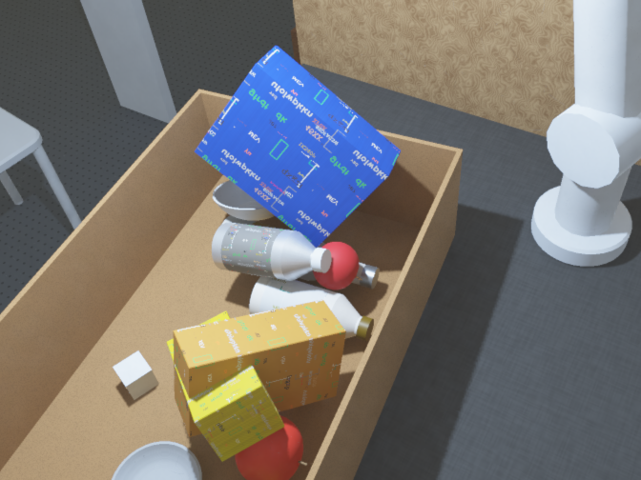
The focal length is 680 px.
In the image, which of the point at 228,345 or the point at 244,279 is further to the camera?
the point at 244,279

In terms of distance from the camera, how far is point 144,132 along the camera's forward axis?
8.074 ft

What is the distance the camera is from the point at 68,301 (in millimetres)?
860

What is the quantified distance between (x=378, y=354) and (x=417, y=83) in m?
0.641

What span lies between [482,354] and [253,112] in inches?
16.63

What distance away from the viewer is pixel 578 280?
36.90 inches

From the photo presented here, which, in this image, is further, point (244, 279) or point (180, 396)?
point (244, 279)

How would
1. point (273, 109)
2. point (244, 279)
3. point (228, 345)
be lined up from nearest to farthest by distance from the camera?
point (228, 345), point (273, 109), point (244, 279)

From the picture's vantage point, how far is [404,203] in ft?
3.268

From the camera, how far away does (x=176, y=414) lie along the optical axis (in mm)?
856

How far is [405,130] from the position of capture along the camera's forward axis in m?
1.173

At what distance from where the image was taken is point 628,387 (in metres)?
0.827

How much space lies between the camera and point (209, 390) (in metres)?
0.710

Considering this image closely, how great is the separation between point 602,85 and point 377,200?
363 mm

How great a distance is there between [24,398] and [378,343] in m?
0.438

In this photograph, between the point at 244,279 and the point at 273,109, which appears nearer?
the point at 273,109

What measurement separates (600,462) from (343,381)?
31.6cm

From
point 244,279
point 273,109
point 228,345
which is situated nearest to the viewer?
point 228,345

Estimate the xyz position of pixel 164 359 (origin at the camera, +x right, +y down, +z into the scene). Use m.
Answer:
(-0.205, 0.158, 0.911)

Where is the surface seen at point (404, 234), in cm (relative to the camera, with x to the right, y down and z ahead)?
(12.6, -0.8, 101.5)

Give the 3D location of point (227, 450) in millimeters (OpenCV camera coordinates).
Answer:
(-98, 223, 726)

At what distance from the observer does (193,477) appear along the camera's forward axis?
79.1cm

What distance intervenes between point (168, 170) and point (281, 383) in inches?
15.14
